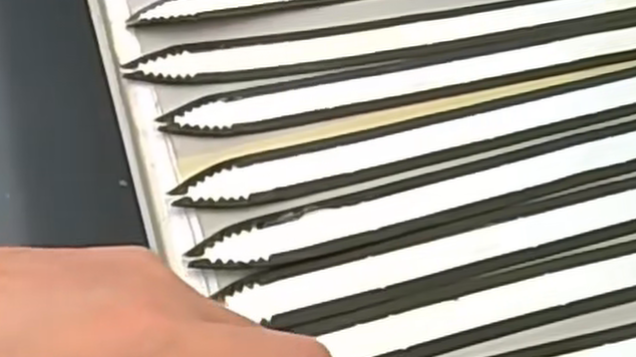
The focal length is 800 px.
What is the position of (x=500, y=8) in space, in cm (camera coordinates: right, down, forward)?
(13.3, -12.5, 58.3)

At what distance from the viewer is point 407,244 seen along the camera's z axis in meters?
0.481

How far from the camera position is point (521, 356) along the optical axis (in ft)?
1.488

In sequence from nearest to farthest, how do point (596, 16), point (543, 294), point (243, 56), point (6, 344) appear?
point (6, 344)
point (543, 294)
point (243, 56)
point (596, 16)

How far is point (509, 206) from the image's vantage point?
0.500m

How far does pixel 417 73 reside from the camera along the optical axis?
1.791ft

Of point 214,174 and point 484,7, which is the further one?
point 484,7

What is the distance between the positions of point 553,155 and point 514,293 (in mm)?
103

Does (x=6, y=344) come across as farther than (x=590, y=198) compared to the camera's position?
No

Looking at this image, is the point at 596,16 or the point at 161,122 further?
the point at 596,16

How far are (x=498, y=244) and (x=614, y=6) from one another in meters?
0.230

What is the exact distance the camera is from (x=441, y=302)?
46.5cm

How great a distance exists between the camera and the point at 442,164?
0.511m

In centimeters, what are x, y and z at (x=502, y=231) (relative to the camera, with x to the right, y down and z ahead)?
(11.1, 3.1, 49.2)

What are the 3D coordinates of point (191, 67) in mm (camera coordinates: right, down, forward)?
(-84, -73, 520)

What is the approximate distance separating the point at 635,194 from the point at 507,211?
87 millimetres

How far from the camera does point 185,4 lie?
1.775 ft

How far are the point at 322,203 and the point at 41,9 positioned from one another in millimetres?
1738

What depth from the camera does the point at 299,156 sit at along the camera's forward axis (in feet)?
1.639

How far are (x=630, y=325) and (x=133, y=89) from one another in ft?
1.090

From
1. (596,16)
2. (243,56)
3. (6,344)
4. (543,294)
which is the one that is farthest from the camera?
(596,16)

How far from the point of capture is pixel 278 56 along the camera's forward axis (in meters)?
0.538

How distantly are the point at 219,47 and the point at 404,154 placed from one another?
14.3 centimetres
